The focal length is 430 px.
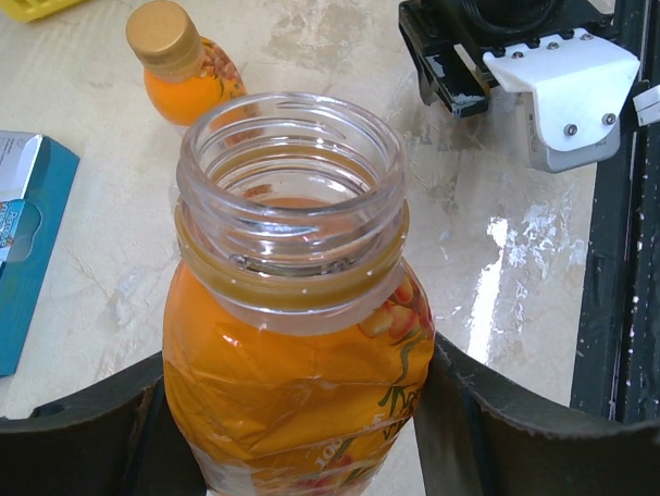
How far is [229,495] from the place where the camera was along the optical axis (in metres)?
0.103

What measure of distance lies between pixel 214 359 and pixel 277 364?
0.038ft

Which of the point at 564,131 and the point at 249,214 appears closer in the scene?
the point at 249,214

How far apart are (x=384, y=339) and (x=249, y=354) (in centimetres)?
2.6

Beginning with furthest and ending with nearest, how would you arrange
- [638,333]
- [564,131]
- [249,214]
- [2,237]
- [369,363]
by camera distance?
[2,237] → [638,333] → [564,131] → [369,363] → [249,214]

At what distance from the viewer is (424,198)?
33.8 cm

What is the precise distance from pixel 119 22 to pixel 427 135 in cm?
31.3

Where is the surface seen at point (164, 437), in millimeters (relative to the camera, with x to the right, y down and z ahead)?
(-34, 39, 87)

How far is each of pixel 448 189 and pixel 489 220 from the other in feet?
0.132

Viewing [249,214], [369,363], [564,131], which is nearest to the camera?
[249,214]

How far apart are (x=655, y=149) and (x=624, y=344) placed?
6.23 inches

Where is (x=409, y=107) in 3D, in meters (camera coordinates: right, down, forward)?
(0.068, -0.120, 0.360)

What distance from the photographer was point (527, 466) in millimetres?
54

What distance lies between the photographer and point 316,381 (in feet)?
0.256

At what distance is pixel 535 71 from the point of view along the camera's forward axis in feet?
0.658

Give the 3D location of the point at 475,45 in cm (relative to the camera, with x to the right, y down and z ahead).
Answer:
(7.9, -11.0, 22.8)

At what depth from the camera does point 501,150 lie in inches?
13.49

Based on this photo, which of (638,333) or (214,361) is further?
(638,333)

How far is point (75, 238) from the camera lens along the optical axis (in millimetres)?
355

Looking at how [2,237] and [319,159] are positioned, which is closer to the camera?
[319,159]

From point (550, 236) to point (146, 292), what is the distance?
31.9 cm

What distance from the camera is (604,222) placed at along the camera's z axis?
1.049 feet

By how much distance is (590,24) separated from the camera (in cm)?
22.5
